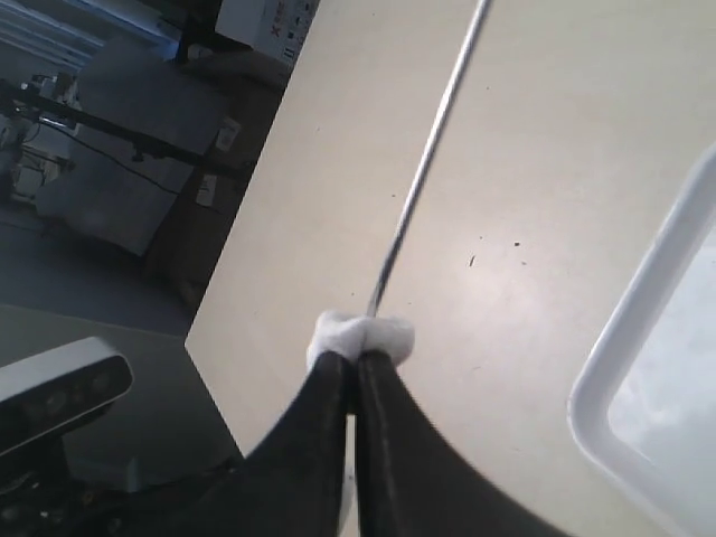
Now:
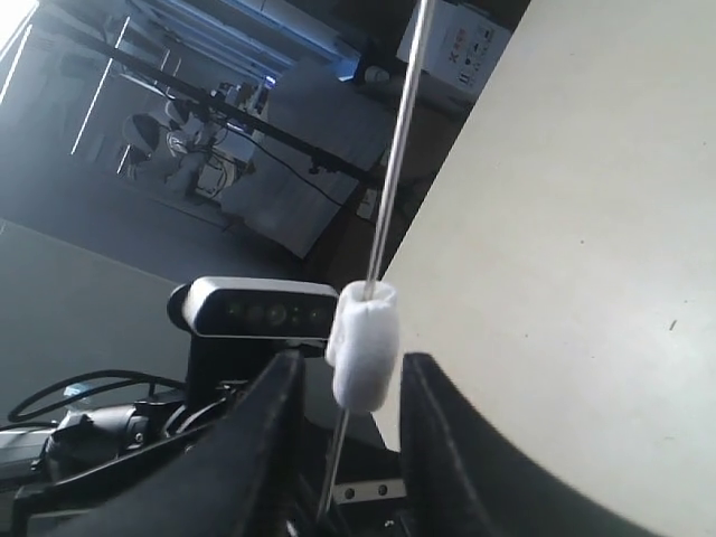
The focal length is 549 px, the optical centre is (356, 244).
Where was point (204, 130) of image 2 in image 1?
[10, 126]
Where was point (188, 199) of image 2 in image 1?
[3, 207]
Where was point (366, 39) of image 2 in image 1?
[185, 17]
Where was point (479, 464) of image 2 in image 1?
on the gripper
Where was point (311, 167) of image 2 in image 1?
[134, 154]
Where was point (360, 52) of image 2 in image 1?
[181, 29]
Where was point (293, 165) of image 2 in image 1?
[117, 155]
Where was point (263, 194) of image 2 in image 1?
[85, 190]
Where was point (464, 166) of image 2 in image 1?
[287, 135]
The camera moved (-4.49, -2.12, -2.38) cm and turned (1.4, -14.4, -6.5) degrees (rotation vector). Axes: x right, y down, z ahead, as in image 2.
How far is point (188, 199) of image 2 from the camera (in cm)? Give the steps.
Same point in image 1: (3, 207)
Lens distortion: small
Corrected for the turn = (3, 207) rotated by (-1.4, 14.4, 6.5) degrees = (179, 196)
Shift in x = 179 - 188 = -9 px, too small to triangulate
Estimated depth ≈ 285.9 cm
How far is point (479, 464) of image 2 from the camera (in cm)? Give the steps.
Same point in image 1: it moves with the camera, so can't triangulate
Estimated depth ≈ 7.6 cm
